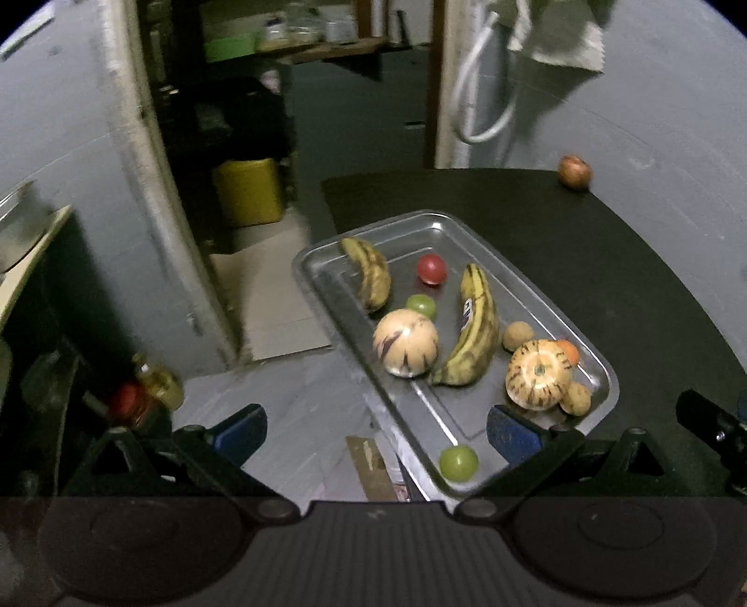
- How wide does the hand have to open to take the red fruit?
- 30 mm.
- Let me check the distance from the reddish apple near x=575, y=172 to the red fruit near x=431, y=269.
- 398 mm.
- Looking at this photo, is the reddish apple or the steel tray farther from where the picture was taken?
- The reddish apple.
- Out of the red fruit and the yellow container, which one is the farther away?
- The yellow container.
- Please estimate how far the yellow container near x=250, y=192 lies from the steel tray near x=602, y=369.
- 1688 mm.
